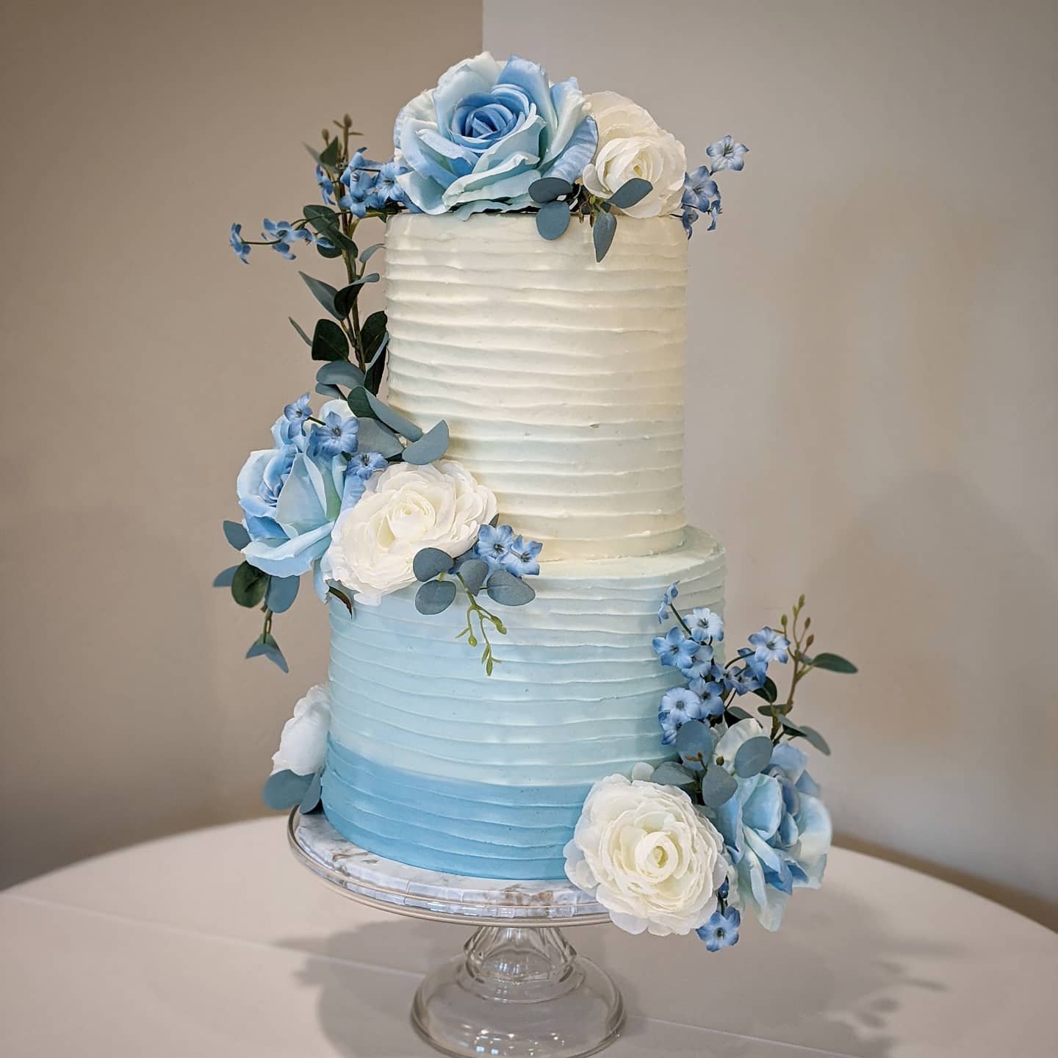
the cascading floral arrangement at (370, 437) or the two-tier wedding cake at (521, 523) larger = two-tier wedding cake
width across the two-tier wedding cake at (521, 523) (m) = 0.239
